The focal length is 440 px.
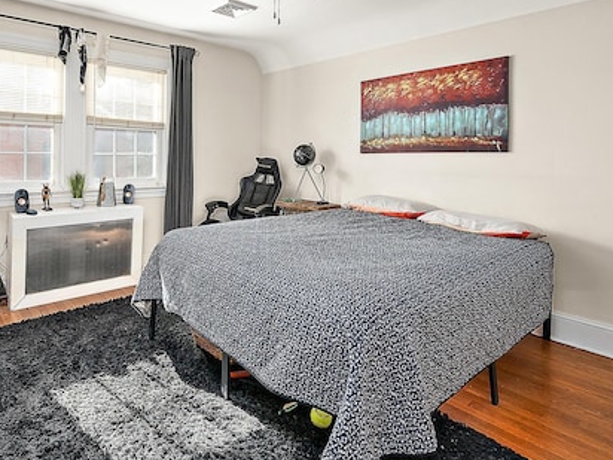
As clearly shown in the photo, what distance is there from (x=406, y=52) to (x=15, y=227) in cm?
361

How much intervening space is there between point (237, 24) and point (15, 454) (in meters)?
3.74

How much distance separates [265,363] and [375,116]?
3021mm

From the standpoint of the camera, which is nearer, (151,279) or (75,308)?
(151,279)

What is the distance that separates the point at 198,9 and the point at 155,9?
0.37m

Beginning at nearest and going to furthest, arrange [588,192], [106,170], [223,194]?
[588,192] → [106,170] → [223,194]

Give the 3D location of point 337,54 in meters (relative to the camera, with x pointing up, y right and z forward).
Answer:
(1.81, 0.30, 4.50)

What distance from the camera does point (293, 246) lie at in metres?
2.45

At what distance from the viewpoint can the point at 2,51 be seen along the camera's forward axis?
10.7 ft

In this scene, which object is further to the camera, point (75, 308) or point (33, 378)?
point (75, 308)

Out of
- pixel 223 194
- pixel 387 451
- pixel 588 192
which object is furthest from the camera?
pixel 223 194

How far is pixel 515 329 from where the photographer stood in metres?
2.40

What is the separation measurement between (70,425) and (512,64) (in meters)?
3.65

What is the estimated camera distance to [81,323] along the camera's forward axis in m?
3.02

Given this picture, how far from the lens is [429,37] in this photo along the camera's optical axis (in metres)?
3.86

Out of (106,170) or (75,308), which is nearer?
(75,308)

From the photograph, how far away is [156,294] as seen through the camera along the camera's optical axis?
8.45 feet

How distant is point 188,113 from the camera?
4432 mm

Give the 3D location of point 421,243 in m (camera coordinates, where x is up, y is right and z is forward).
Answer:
(-0.07, 0.67, 2.73)

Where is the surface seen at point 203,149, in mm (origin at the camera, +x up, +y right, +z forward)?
(897, -1159, 4754)

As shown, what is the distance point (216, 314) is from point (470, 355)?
1.10m

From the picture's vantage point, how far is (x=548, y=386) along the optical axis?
2.69 meters

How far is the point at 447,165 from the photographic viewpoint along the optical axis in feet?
12.6
